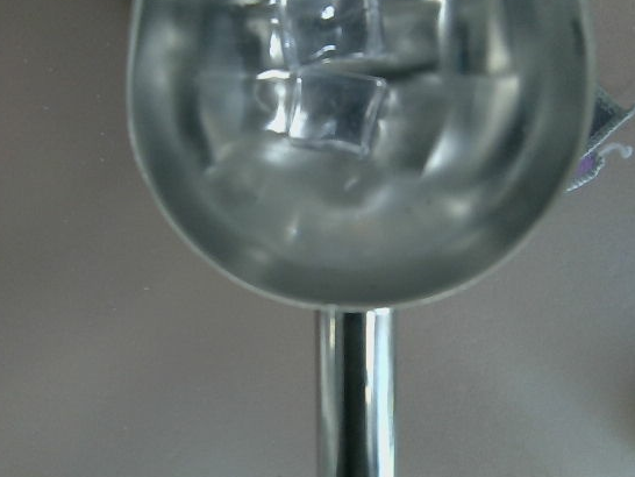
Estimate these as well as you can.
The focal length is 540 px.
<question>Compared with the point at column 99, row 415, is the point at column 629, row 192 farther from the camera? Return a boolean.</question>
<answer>false</answer>
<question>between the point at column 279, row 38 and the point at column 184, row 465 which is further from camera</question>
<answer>the point at column 184, row 465</answer>
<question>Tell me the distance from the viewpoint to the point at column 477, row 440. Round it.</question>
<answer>36 cm</answer>
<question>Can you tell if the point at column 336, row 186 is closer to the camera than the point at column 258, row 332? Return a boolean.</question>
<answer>true</answer>
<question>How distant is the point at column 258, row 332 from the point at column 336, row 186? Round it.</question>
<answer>19 cm</answer>
